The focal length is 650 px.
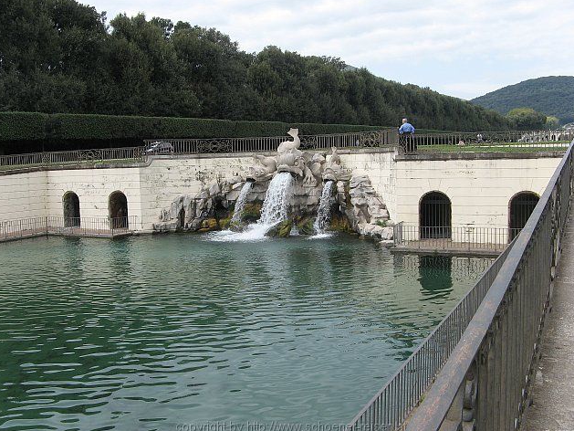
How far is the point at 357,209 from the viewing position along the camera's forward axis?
121 ft

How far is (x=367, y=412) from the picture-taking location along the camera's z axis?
35.0 ft

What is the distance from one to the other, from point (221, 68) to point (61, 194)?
80.1 feet

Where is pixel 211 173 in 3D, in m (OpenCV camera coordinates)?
(-5.02, -2.75, 42.75)

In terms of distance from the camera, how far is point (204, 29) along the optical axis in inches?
2659

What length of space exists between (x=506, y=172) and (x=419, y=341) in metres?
17.0

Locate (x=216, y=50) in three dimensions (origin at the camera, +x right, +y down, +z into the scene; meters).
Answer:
(-6.77, -15.86, 62.20)

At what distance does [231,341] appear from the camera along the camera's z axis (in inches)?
666

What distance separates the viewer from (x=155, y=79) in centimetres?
5734

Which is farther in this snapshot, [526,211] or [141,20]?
[141,20]

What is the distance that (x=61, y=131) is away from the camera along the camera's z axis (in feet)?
154

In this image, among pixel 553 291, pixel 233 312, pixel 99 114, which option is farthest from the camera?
pixel 99 114

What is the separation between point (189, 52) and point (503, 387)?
2394 inches

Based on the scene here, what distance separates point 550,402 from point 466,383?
2040mm

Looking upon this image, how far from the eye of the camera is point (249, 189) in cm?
4036

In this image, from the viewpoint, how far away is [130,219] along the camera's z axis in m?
41.0

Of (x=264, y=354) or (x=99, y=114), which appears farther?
(x=99, y=114)

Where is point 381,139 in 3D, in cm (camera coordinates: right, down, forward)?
(565, -453, 3836)

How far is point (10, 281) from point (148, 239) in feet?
41.6

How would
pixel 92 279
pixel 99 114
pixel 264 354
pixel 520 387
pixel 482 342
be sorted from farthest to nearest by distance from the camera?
pixel 99 114 > pixel 92 279 > pixel 264 354 > pixel 520 387 > pixel 482 342

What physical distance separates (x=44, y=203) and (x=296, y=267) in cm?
2345

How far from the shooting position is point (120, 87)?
54.5 metres

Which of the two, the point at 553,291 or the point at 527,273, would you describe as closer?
the point at 527,273
